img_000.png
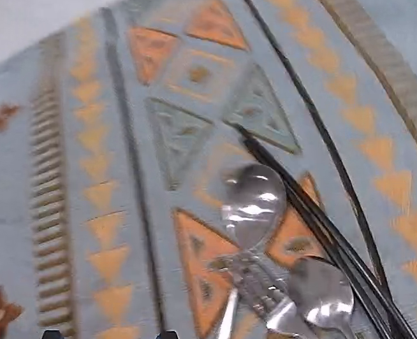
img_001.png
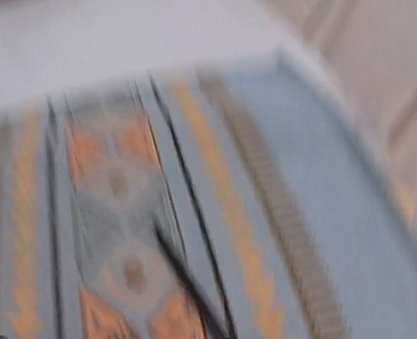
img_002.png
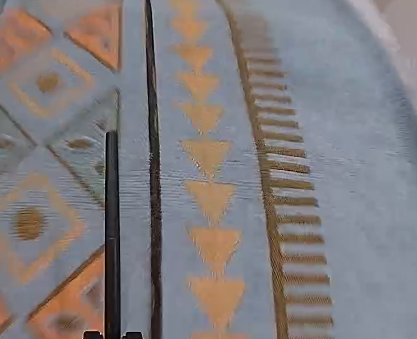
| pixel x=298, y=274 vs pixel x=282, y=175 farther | pixel x=282, y=175 |
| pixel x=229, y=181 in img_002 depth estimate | 23 centimetres |
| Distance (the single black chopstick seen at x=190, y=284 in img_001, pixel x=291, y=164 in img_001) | 16 centimetres |
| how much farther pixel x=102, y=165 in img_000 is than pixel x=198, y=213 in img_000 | 4 centimetres |
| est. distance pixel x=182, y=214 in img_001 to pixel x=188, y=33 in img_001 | 35 centimetres |
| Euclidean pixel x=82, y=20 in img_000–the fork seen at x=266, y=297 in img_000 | 36 centimetres |
